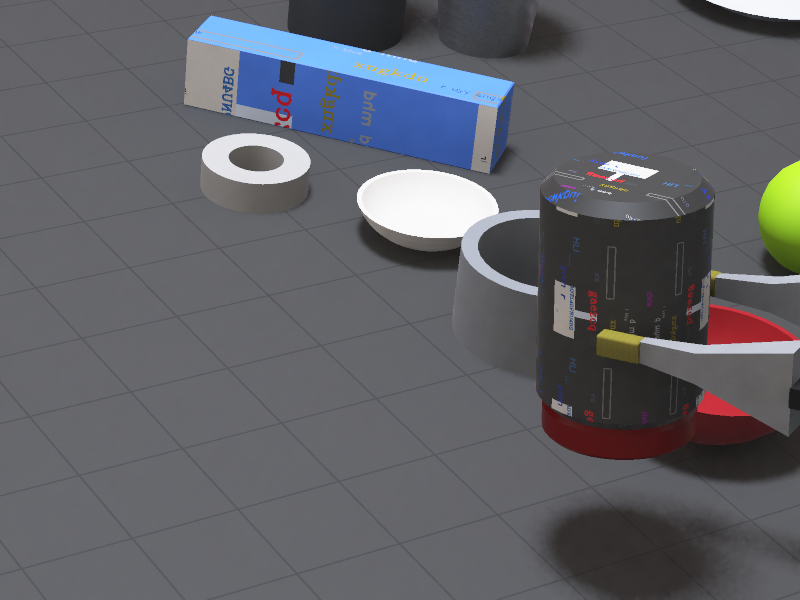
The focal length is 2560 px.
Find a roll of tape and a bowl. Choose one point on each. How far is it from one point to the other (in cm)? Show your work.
Roll of tape: pixel (255, 173), depth ≈ 145.3 cm
Bowl: pixel (424, 208), depth ≈ 146.7 cm
Gap in the image plane ≈ 9.8 cm
Depth gap = 146.7 - 145.3 = 1.4 cm
Total distance = √(gap in the image plane² + depth gap²) = √(9.8² + 1.4²) = 9.9 cm
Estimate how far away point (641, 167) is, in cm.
114.1
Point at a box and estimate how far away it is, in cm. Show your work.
Position in the image: (348, 94)
Edge pixels: (187, 58), (507, 129)
Size in the image = √((507 - 187)² + (129 - 58)²) = 328 px
Actual size ≈ 19.8 cm
Depth = focal length × actual size / size in the image = 2560 × 19.8 / 328 = 154.5 cm
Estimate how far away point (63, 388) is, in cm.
127.7
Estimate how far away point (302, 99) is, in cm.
153.4
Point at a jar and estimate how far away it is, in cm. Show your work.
Position in the image: (623, 281)
Edge pixels: (617, 459), (629, 152)
Size in the image = √((629 - 617)² + (459 - 152)²) = 307 px
Actual size ≈ 13.8 cm
Depth = focal length × actual size / size in the image = 2560 × 13.8 / 307 = 115.1 cm
